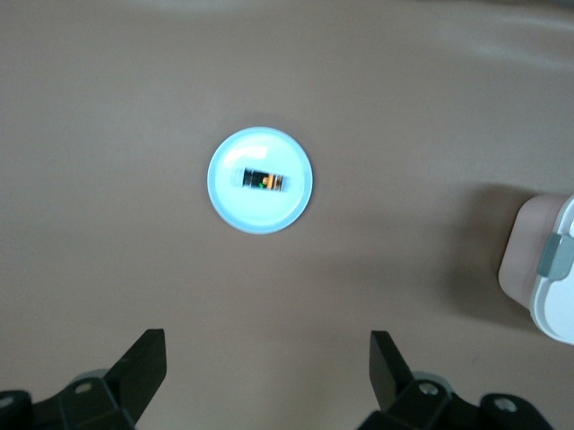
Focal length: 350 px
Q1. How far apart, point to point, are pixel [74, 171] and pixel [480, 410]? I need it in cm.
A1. 71.6

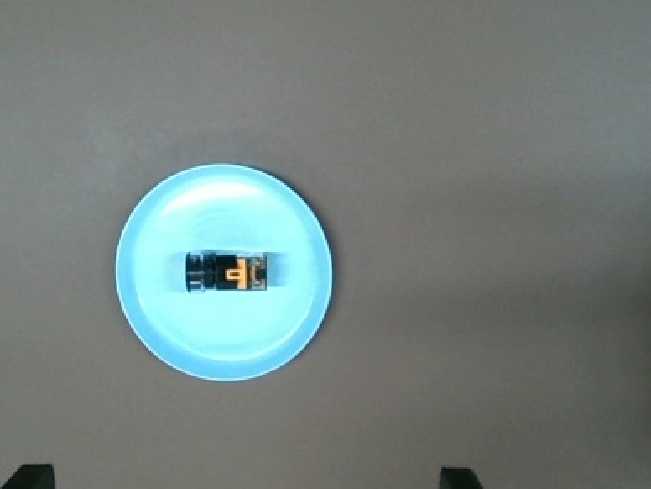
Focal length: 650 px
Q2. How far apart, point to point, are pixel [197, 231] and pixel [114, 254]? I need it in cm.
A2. 8.0

